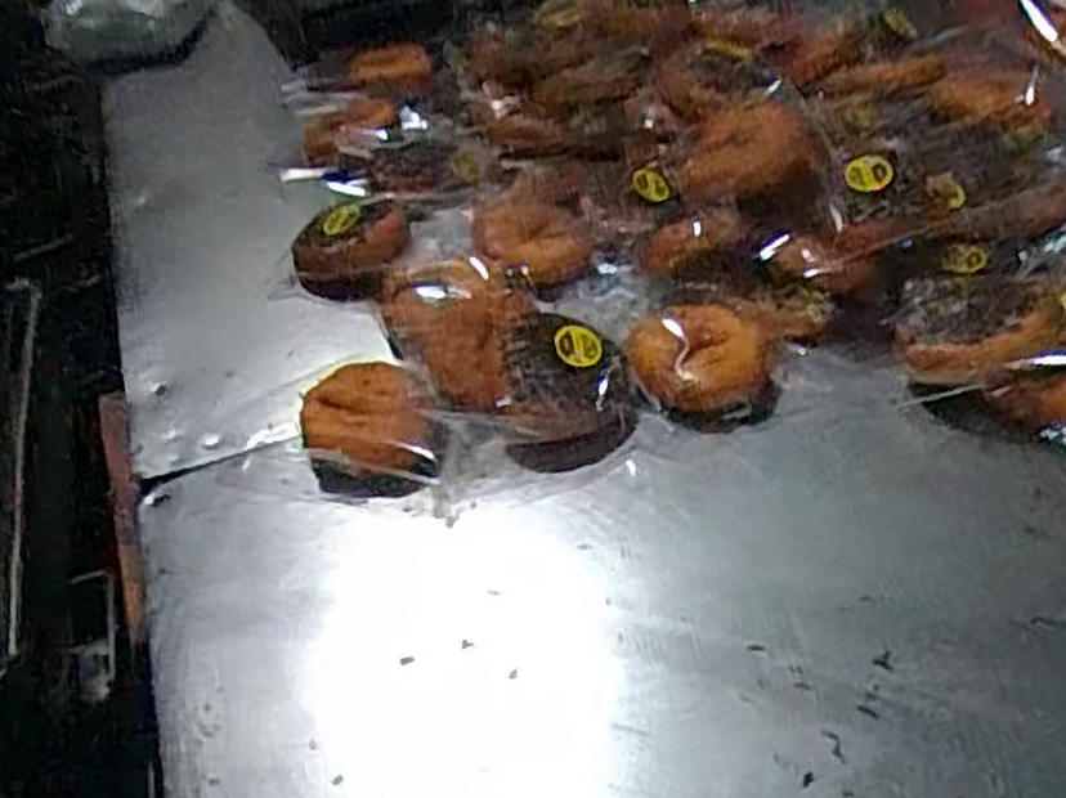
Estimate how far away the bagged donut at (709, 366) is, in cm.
71.3
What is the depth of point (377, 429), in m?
0.674
